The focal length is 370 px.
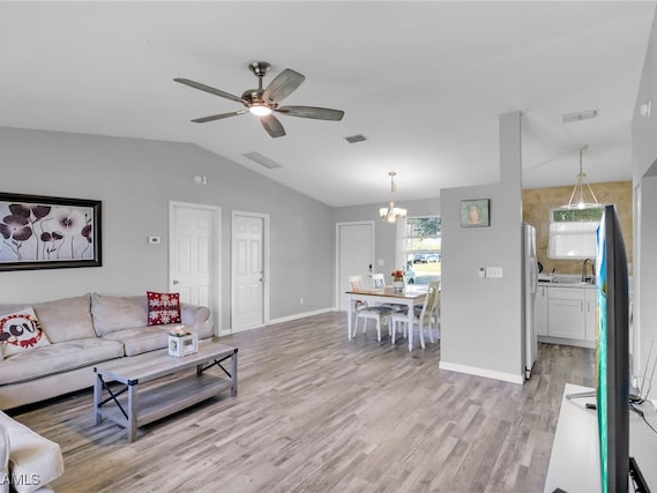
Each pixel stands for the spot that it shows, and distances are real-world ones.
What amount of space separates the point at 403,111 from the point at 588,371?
11.4ft

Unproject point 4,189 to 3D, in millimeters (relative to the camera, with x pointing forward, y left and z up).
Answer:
(3815, 3318, 580)

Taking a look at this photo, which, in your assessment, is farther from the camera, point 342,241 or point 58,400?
point 342,241

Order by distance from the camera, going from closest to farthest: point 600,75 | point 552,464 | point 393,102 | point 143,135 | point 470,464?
point 552,464 < point 470,464 < point 600,75 < point 393,102 < point 143,135

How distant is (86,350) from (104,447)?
123 centimetres

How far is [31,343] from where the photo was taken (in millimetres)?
3461

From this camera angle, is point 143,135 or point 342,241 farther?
point 342,241

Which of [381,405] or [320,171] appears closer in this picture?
[381,405]

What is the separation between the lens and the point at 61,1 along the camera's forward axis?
6.82 feet

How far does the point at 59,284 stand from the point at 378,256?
17.6 feet

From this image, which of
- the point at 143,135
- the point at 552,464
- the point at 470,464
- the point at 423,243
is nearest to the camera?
the point at 552,464

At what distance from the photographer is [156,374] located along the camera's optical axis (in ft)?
9.19

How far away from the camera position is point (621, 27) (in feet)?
7.89

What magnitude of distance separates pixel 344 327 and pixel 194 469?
4.26 metres

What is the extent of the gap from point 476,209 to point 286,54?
8.09 ft

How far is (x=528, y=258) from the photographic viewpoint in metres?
3.90

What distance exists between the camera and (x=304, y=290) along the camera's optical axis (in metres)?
7.53

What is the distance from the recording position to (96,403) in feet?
9.46

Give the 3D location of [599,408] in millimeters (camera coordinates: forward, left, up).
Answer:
(971, -709, -422)

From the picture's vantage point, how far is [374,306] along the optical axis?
19.5 ft

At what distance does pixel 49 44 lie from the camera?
2486 millimetres

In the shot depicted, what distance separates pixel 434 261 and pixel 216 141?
4.58m

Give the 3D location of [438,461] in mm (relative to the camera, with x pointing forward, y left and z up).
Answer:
(2397, -708, -1383)
